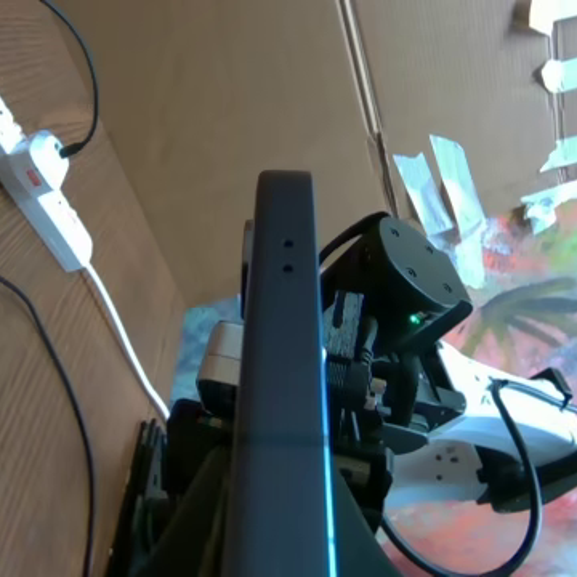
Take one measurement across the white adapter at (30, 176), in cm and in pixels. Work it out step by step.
True span ≈ 6.2 cm
Endpoints: (9, 192), (60, 155)
Span in the image = √((60 − 9)² + (192 − 155)²) = 63 px
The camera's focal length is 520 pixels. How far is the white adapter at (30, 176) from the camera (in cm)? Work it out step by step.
Distance from the camera = focal length × true span / span in the image = 520 × 6.2 / 63 = 51.2 cm
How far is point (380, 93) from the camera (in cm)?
88.0
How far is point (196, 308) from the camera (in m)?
1.074
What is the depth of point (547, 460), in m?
0.433
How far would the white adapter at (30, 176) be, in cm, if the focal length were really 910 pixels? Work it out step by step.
Distance from the camera = focal length × true span / span in the image = 910 × 6.2 / 63 = 89.6 cm
